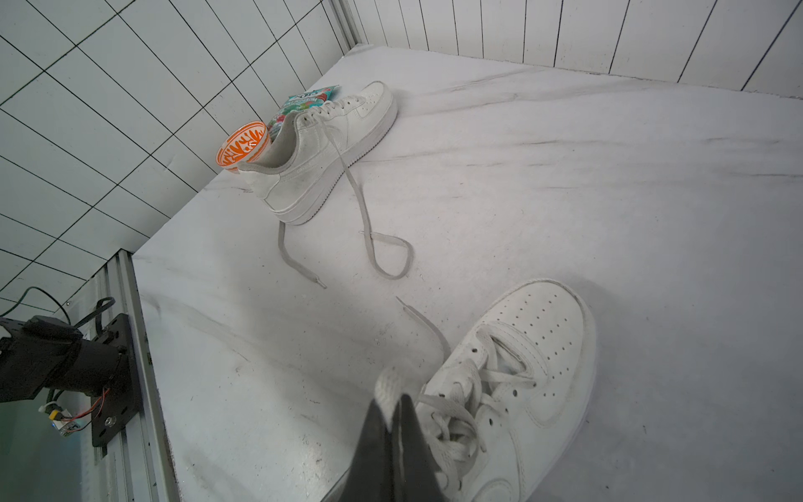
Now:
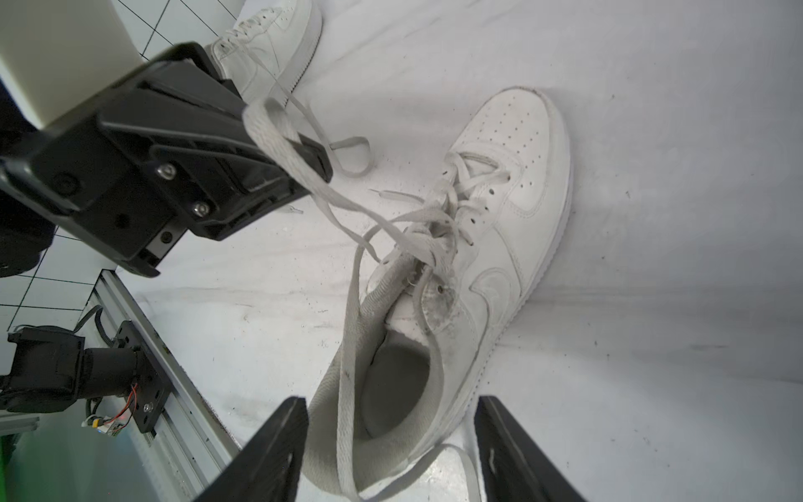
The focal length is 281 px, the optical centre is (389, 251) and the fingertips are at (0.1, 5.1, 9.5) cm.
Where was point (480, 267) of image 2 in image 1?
[487, 476]
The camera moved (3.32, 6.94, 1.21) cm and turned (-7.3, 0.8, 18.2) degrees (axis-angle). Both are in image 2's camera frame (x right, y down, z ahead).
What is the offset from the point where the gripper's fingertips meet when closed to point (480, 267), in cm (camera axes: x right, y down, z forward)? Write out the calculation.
Same point in image 1: (487, 476)
Lens distortion: small, but non-square pixels can throw off triangulation
Depth by eye ≈ 16.6 cm
Right of the camera = (x − centre x) × depth / focal length = (480 − 389) × 16.6 / 281 = 5.4 cm
Down from the camera = (y − centre y) × depth / focal length = (267 − 251) × 16.6 / 281 = 0.9 cm
From the fingertips = (right, down, depth) − fingertips = (5.4, 0.9, 16.6) − (0.1, 5.1, 9.5) = (5.3, -4.2, 7.1) cm
If I closed now, would that point be between the fingertips? no
